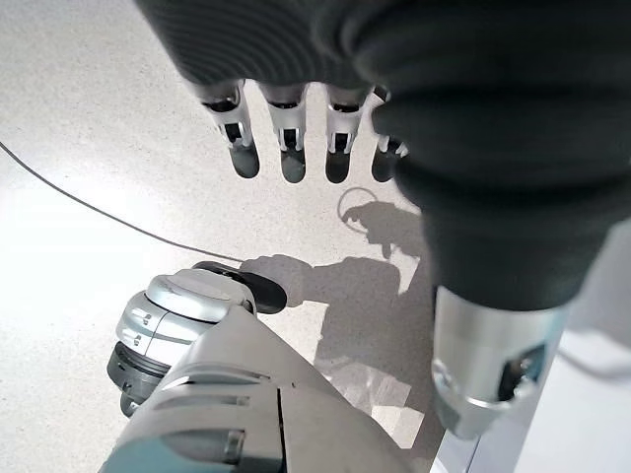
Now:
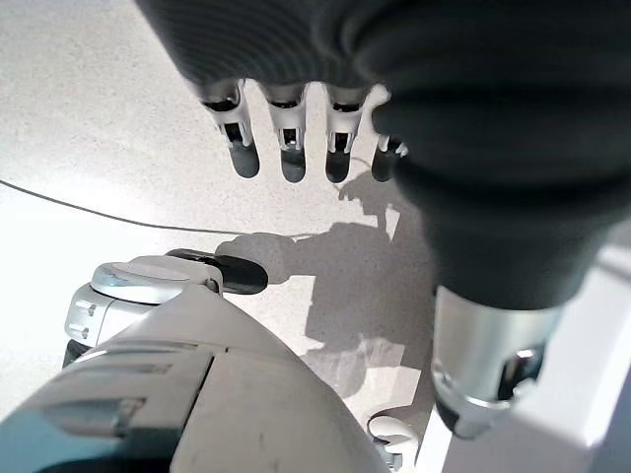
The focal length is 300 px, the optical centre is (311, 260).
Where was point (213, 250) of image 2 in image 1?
[237, 266]
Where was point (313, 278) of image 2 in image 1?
[326, 305]
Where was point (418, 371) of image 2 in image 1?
[421, 415]
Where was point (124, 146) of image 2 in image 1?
[173, 161]
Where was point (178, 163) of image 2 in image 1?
[220, 182]
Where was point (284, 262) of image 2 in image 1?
[304, 286]
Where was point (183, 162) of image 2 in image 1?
[224, 181]
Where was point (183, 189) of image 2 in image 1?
[220, 207]
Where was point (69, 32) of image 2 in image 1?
[141, 54]
